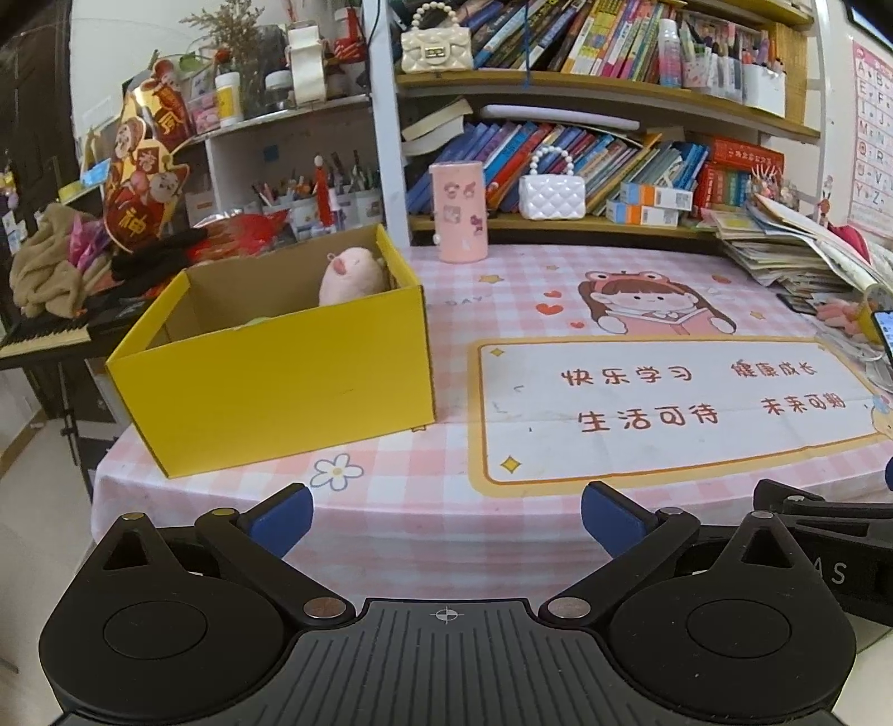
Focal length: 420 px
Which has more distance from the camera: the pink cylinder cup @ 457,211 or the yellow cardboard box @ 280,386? the pink cylinder cup
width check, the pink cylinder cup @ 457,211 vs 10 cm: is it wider no
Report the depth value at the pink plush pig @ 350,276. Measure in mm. approximately 382 mm
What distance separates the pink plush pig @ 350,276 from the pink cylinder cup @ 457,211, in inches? approximately 11.8 in
